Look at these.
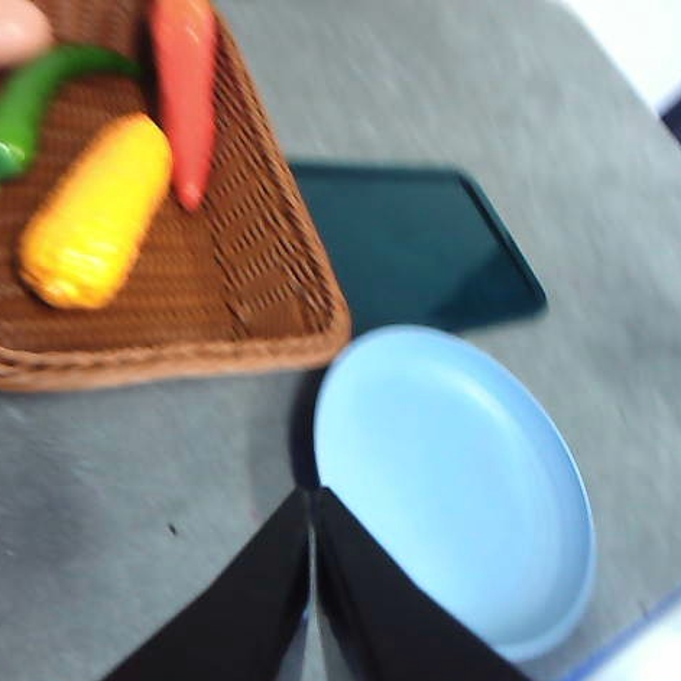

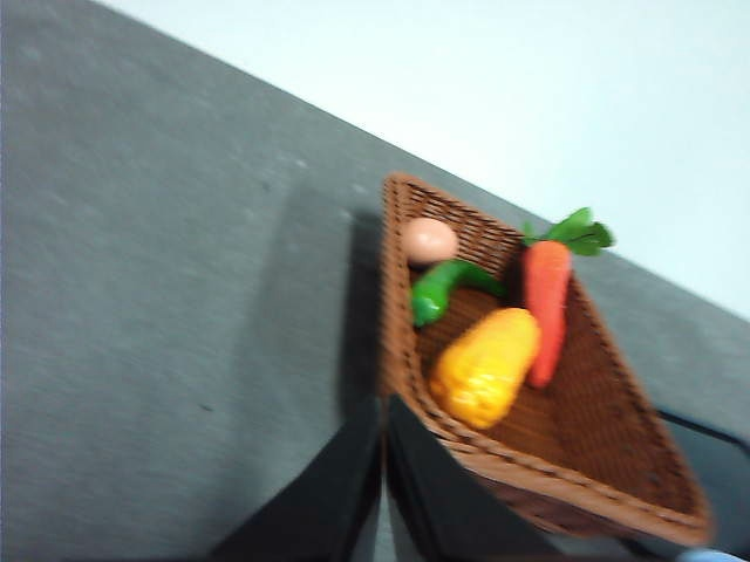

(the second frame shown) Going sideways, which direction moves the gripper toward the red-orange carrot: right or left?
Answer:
Right.
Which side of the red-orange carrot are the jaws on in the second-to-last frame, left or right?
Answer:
Right.
